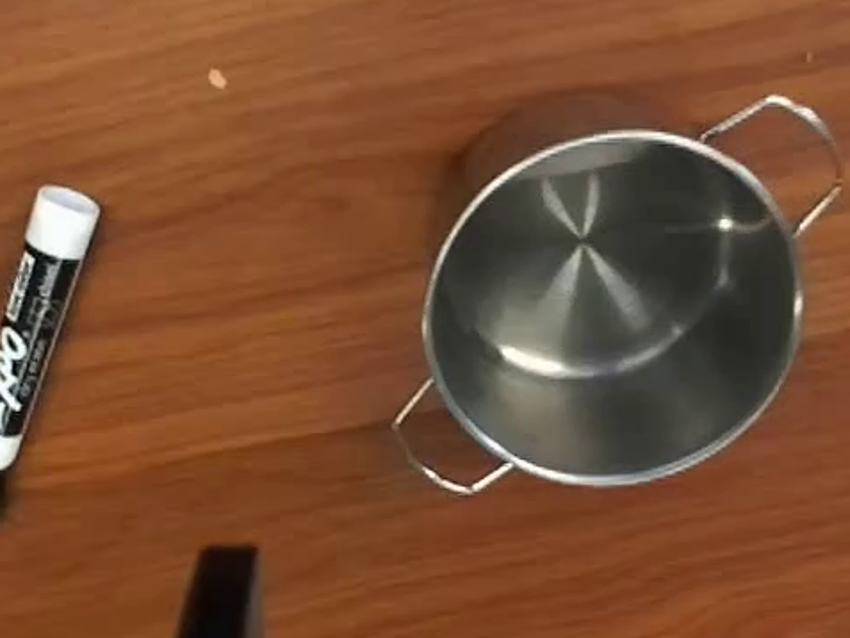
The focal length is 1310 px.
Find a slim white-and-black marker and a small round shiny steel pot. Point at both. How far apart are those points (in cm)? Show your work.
Slim white-and-black marker: pixel (22, 359), depth ≈ 39.5 cm
Small round shiny steel pot: pixel (628, 328), depth ≈ 38.7 cm
Offset in the image plane ≈ 18.2 cm
Depth offset = 39.5 − 38.7 = 0.8 cm
Distance = √(offset in the image plane² + depth offset²) = √(18.2² + 0.8²) = 18.2 cm
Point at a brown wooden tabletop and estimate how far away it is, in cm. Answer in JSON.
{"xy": [252, 378], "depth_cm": 41.4}
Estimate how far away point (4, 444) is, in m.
0.411
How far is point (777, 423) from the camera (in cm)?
41.2
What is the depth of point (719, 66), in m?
0.368
